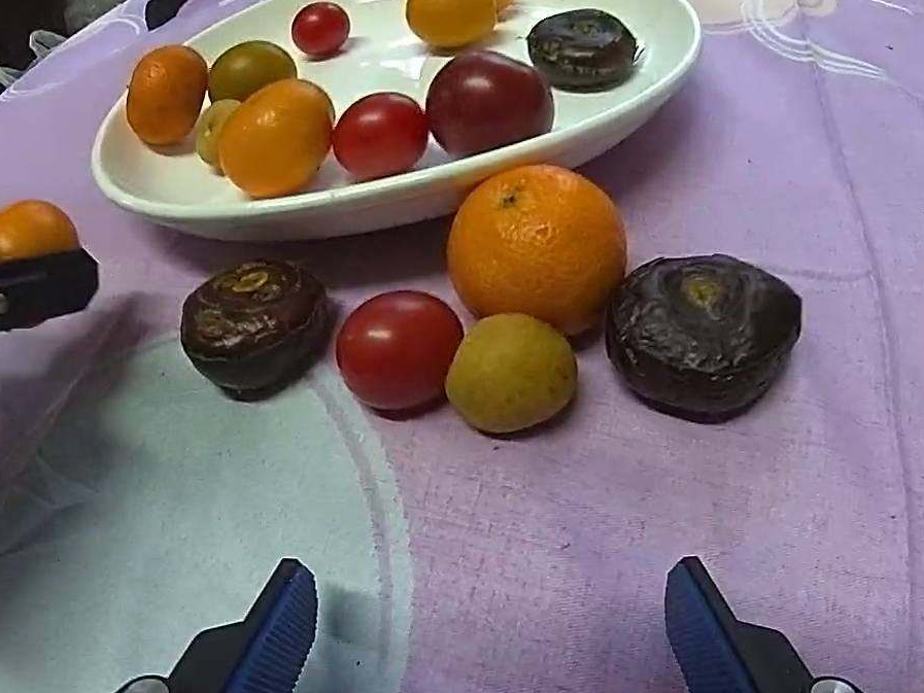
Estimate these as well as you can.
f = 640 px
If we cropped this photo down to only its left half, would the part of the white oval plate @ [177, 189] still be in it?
yes

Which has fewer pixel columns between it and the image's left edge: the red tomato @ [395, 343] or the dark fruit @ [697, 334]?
the red tomato

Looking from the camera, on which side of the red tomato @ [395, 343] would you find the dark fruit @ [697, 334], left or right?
right

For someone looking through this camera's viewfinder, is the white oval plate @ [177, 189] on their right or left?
left

